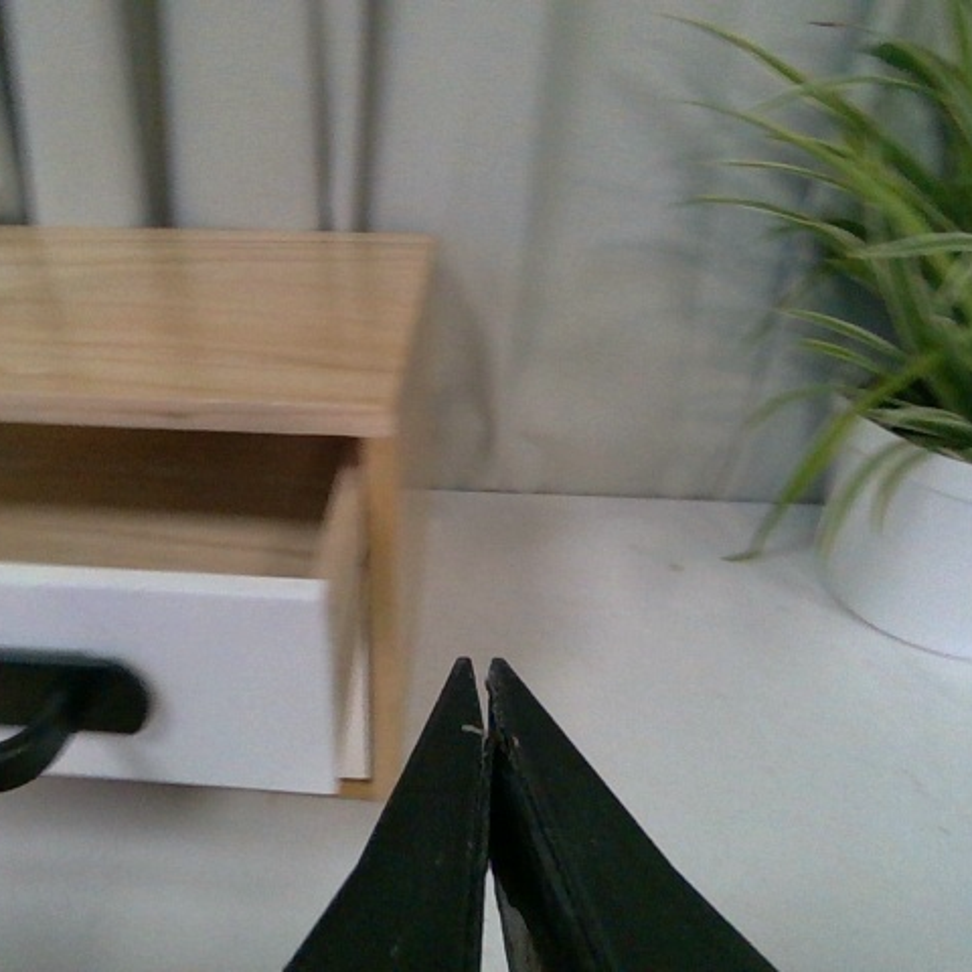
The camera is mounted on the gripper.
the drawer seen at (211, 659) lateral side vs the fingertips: left
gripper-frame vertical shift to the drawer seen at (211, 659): 81 mm down
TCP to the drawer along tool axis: 94 mm
